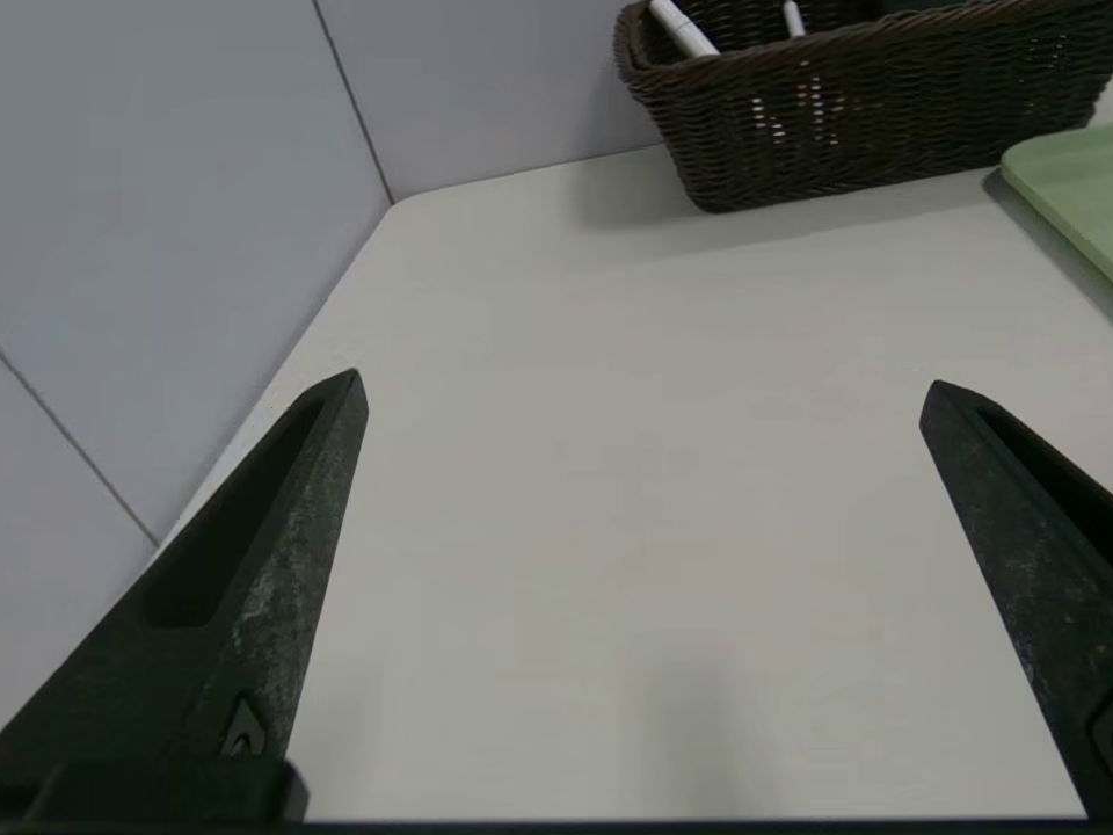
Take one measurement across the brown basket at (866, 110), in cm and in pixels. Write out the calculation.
True size ≈ 25.2 cm
Edge pixels: (644, 106), (1093, 106)
Apparent size = 1093 − 644 = 449 px
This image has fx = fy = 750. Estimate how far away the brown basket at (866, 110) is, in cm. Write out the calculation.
Depth = focal length × true size / apparent size = 750 × 25.2 / 449 = 42.1 cm
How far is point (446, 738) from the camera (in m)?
0.231
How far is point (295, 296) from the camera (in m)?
0.486
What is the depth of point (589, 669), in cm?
23.9
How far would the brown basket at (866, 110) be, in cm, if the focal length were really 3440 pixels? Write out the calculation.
Depth = focal length × true size / apparent size = 3440 × 25.2 / 449 = 193.1 cm
